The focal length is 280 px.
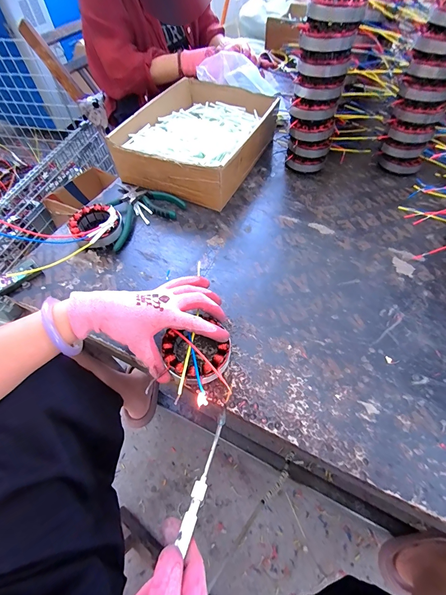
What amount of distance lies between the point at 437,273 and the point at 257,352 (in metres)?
0.324

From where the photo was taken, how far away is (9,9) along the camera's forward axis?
1.323 m

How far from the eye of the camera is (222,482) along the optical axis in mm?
772

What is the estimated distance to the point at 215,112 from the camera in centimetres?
66.3

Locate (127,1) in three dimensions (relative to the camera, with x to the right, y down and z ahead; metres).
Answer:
(-0.257, -0.793, 0.762)

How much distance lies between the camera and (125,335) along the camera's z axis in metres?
0.323

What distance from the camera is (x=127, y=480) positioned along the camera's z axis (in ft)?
2.539

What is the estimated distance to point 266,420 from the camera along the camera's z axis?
13.08 inches

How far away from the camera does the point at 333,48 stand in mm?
445

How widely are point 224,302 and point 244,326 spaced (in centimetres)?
4.6

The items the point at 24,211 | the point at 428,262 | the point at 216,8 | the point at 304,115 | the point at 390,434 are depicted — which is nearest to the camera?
the point at 390,434

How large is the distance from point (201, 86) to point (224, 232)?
416 millimetres

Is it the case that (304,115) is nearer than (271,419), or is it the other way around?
(271,419)

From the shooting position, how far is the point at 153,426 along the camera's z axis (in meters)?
0.848

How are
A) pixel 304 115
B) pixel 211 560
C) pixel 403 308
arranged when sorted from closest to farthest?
pixel 403 308 → pixel 304 115 → pixel 211 560

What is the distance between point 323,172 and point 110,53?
0.723m

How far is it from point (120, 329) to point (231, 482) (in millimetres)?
661

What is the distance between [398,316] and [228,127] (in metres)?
0.517

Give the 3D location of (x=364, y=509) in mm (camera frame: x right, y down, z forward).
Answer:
(300, 448, 602)

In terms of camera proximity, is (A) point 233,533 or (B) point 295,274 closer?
(B) point 295,274

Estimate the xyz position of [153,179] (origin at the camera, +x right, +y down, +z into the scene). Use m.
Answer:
(-0.134, -0.226, 0.546)

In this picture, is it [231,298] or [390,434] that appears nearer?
[390,434]

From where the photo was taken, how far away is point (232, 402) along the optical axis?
13.63 inches
